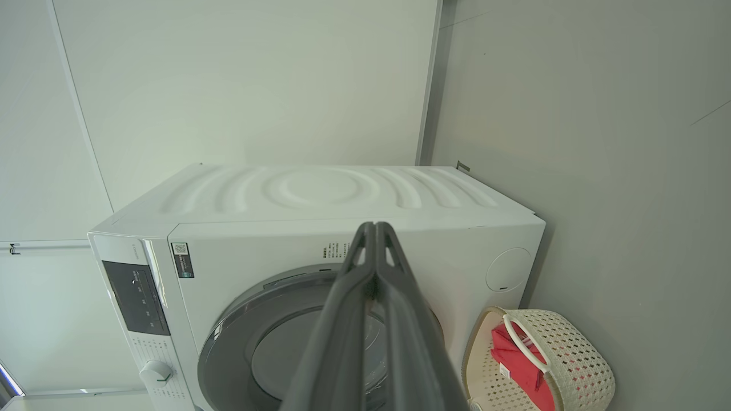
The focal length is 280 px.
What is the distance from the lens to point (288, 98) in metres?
0.882

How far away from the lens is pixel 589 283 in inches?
19.13

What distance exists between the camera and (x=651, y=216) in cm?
39.1

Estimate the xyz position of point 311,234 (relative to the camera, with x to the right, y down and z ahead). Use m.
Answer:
(-0.086, 0.014, 0.453)

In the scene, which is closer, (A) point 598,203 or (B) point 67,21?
(A) point 598,203

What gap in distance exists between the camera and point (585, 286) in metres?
0.492

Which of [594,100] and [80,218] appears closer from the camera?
[594,100]

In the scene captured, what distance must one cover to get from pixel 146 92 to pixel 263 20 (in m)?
0.397

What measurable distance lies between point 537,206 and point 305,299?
21.00 inches

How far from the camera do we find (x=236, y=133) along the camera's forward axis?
2.931 feet

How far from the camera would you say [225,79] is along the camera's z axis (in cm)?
82.1

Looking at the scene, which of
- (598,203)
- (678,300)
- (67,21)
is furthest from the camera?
(67,21)

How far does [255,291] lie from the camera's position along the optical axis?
0.445 metres

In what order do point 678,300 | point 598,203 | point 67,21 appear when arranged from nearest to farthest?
point 678,300 < point 598,203 < point 67,21

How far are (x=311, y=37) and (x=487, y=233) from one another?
29.56 inches

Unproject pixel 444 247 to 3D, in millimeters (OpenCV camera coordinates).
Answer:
(138, 38, 492)

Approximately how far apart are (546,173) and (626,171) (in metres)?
0.169

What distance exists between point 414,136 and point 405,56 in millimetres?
250

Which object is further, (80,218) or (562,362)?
(80,218)

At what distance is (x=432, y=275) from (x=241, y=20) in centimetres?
84.6

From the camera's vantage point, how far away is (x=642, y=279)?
1.307 ft

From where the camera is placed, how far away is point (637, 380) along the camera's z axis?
0.392 meters

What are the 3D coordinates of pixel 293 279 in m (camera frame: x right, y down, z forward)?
(-0.114, 0.086, 0.444)
